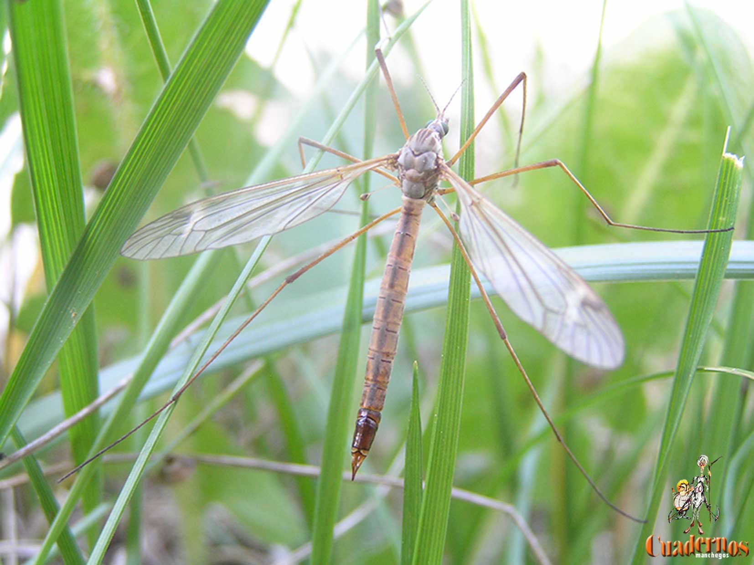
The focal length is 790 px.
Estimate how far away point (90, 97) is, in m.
0.09
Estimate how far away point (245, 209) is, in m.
0.07
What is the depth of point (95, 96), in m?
0.09
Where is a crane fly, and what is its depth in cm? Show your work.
Pixel: (473, 238)
Endpoints: (148, 224), (614, 319)
Size in pixels = sqrt((614 - 148)**2 + (319 - 224)**2) = 476 px
True size ~ 3.9 cm
Depth = focal length * true size / size in pixels = 790 * 3.9 / 476 = 6.5 cm
